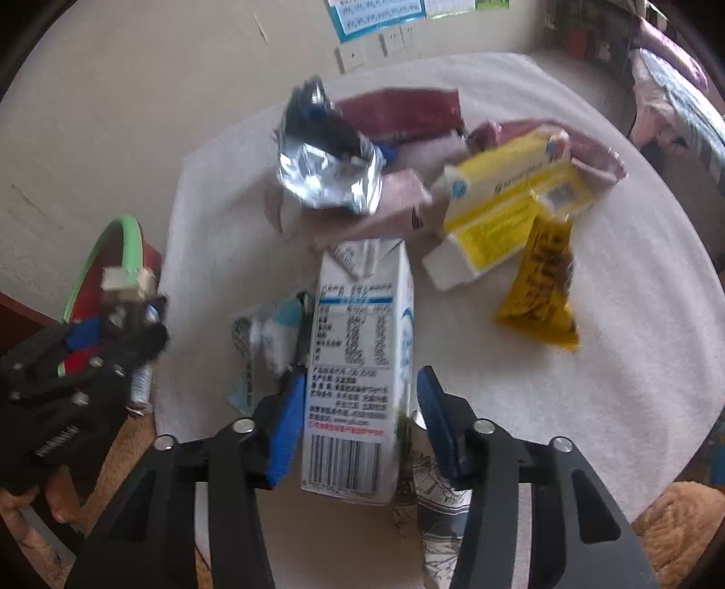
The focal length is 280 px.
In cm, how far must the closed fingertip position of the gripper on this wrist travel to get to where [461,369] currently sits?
5.4

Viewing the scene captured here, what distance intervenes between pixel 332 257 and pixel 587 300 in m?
0.159

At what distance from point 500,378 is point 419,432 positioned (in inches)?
2.68

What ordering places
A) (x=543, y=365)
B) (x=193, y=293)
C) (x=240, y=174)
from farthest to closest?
1. (x=240, y=174)
2. (x=193, y=293)
3. (x=543, y=365)

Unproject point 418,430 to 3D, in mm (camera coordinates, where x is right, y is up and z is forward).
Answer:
(21, -46, 95)

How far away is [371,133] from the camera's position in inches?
7.06

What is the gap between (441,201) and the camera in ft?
0.414

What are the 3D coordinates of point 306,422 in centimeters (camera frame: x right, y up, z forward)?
(-2.2, -4.5, 9.8)

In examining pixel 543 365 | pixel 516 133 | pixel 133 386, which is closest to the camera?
pixel 133 386

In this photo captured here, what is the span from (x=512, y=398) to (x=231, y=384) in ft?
0.575

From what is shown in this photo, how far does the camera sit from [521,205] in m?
0.137

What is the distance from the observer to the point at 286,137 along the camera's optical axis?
97 mm

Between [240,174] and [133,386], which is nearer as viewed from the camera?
[133,386]

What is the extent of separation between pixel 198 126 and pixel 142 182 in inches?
6.75

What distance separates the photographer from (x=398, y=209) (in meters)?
0.123

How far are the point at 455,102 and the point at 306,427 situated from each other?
22.0cm

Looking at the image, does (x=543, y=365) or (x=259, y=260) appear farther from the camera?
(x=259, y=260)

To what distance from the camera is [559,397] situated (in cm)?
12.3

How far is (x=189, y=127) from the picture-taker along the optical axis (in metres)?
0.406

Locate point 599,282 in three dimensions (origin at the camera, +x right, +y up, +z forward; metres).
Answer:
(0.160, 0.017, 0.136)

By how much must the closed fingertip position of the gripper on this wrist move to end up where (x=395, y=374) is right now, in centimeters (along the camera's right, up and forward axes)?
(1.0, 1.2, -3.2)

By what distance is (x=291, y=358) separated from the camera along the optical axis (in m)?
0.128

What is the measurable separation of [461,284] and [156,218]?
2.159 feet

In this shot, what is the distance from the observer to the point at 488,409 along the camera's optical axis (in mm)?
132

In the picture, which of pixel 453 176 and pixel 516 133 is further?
pixel 516 133

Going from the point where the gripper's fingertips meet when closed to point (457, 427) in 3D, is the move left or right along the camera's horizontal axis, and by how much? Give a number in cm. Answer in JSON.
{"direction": "right", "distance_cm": 2.8}

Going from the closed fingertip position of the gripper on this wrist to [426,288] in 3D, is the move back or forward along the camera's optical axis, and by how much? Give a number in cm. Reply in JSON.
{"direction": "forward", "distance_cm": 3.2}
